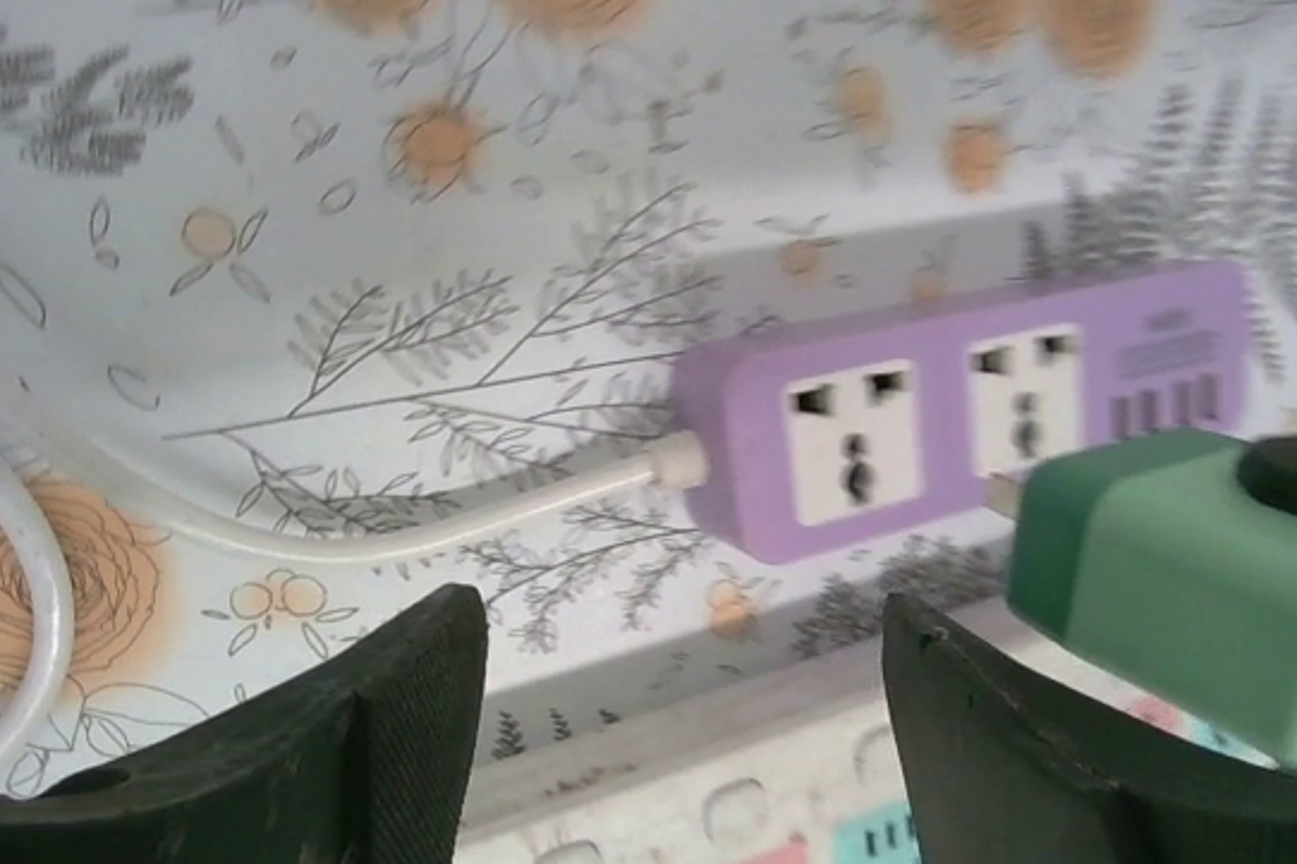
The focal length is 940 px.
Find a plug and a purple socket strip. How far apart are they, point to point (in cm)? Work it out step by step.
Plug: pixel (1209, 597), depth: about 11.1 cm
Purple socket strip: pixel (970, 405), depth: about 22.5 cm
Difference in the image plane: about 3.4 cm
Depth difference = 22.5 - 11.1 = 11.4 cm
Total distance = sqrt(difference in the image plane^2 + depth difference^2) = sqrt(3.4^2 + 11.4^2) = 11.9 cm
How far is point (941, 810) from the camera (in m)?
0.11
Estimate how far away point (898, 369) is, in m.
0.21
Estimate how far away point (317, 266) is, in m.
0.19
